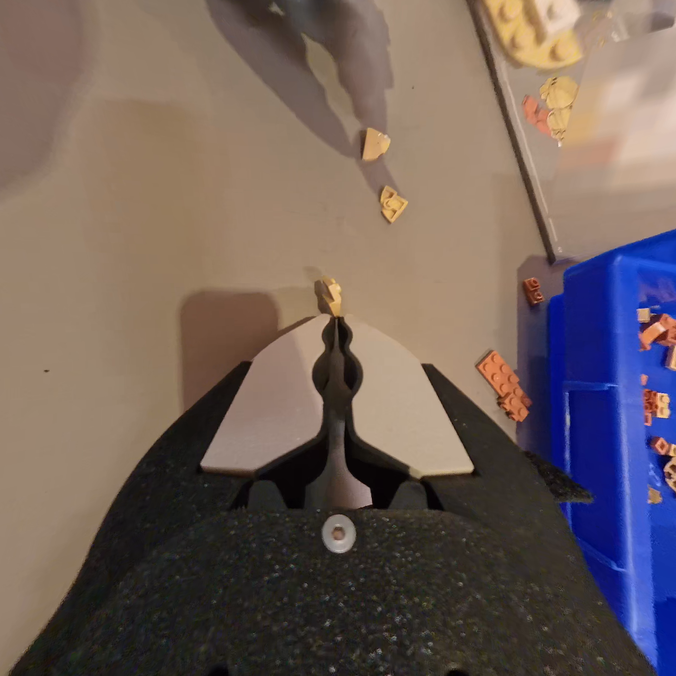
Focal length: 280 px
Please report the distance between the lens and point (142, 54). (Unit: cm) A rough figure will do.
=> 15 centimetres
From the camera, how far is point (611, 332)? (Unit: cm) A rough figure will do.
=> 13 centimetres
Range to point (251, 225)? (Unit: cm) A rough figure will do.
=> 15 centimetres
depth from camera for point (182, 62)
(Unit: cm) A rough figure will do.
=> 15 centimetres
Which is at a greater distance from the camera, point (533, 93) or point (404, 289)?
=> point (533, 93)
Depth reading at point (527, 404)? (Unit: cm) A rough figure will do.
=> 17 centimetres
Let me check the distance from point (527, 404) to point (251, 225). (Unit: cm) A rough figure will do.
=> 19 centimetres
